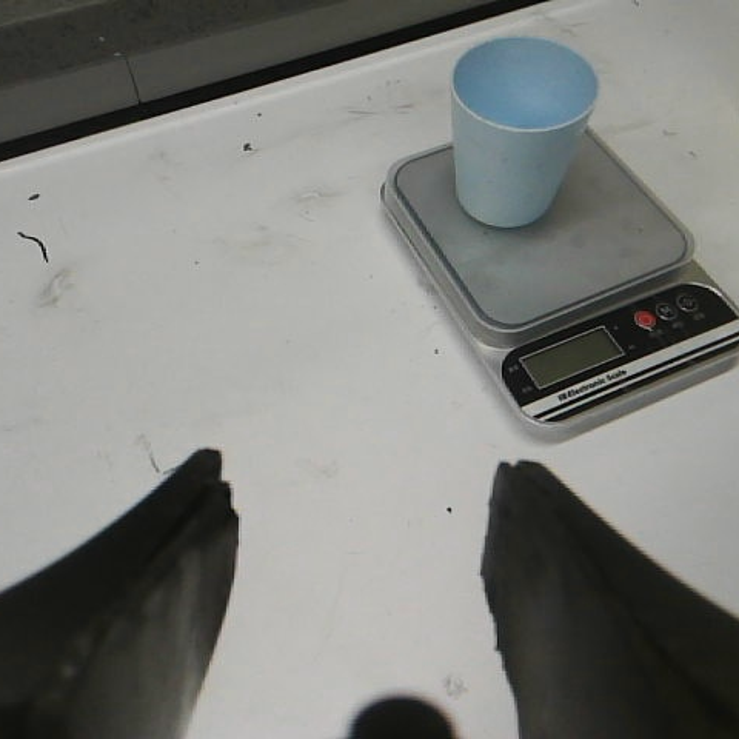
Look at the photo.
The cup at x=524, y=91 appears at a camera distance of 16.6 inches.
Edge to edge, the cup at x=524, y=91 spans 2.6 inches.
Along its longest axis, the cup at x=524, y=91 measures 3.9 inches.
